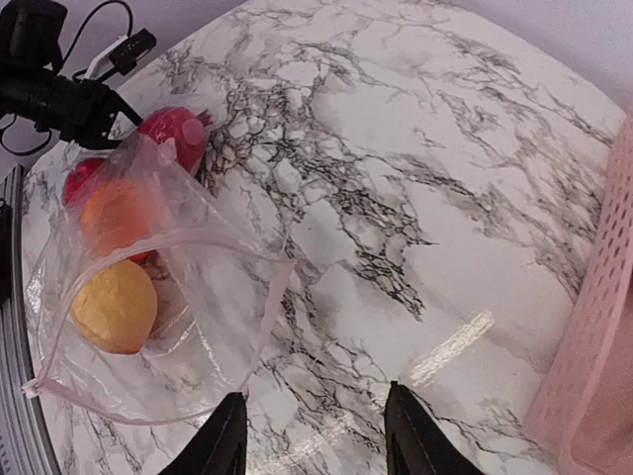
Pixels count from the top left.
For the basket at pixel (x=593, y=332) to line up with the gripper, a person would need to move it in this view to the left.
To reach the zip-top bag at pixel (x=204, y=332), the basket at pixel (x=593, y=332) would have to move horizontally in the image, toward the left.
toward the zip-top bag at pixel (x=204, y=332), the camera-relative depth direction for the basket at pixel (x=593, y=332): farther
